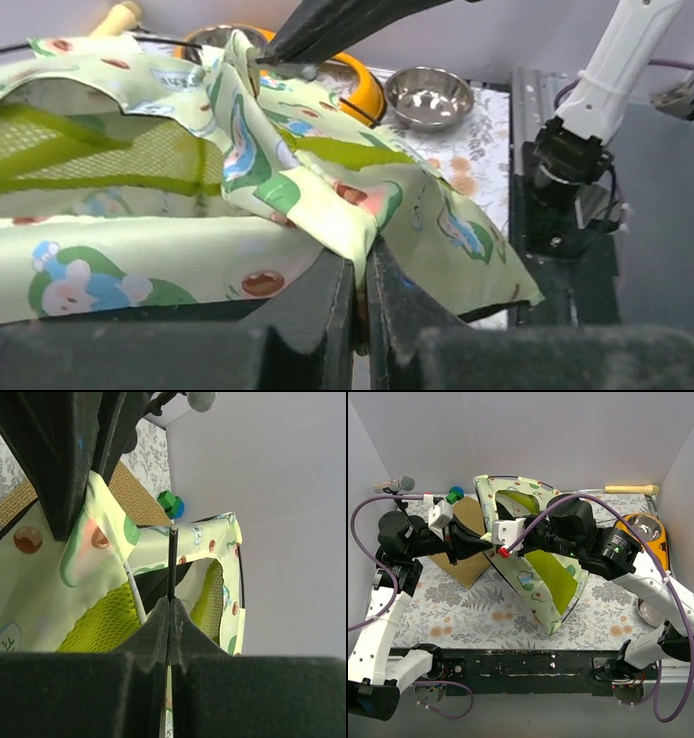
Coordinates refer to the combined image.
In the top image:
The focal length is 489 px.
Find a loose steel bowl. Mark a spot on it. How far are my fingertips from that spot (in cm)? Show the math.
Where the fingertips would meet: pixel (361, 242), depth: about 14.9 cm
Loose steel bowl: pixel (430, 96), depth: about 79.8 cm
Ahead = object depth - fingertip depth = 79.8 - 14.9 = 64.9 cm
Right of the fingertips: about 10.6 cm
Down from the fingertips: about -16.0 cm
Total distance = sqrt(ahead^2 + right^2 + down^2) = sqrt(64.9^2 + 10.6^2 + (-16.0)^2) = 67.7 cm
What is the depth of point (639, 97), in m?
0.844
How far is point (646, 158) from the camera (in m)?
0.745
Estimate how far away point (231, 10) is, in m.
0.874
